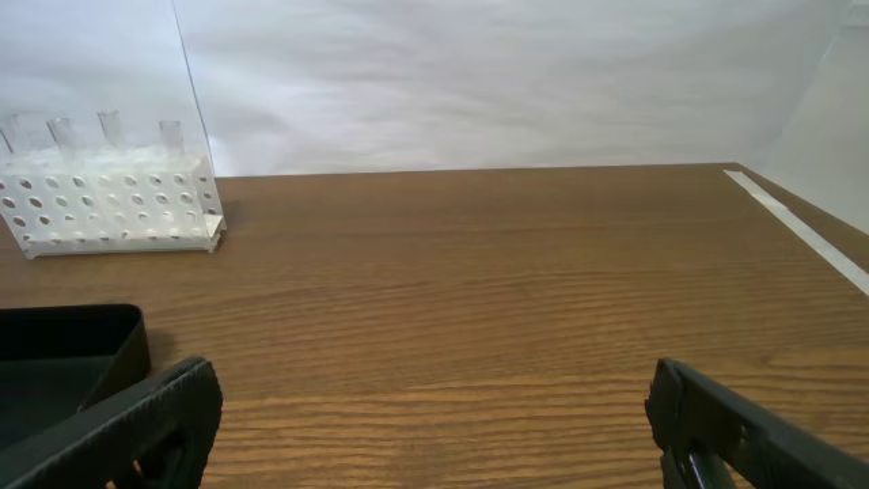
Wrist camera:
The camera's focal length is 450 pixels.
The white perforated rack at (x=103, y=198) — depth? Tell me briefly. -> That's 412 mm.
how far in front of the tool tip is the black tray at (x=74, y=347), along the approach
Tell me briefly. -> Something like 140 mm.
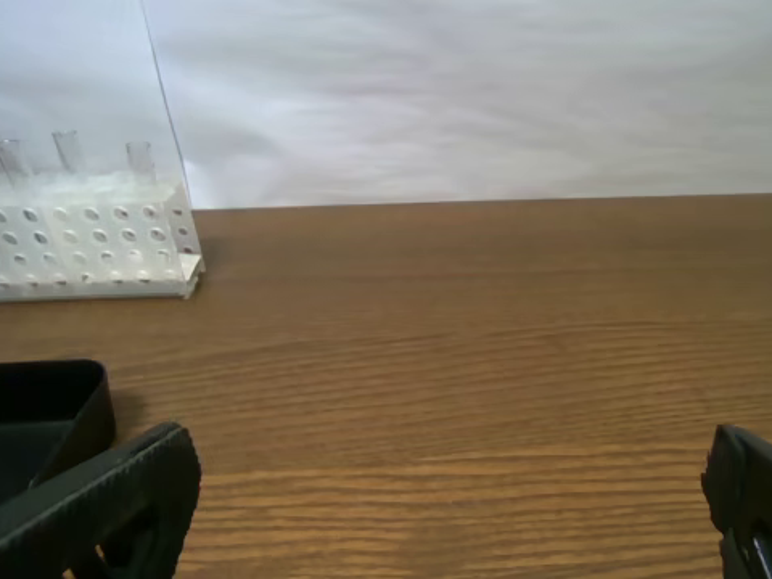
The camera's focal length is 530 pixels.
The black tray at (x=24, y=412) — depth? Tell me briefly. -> That's 317 mm.
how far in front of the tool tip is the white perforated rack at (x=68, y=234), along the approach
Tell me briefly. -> Something like 283 mm.
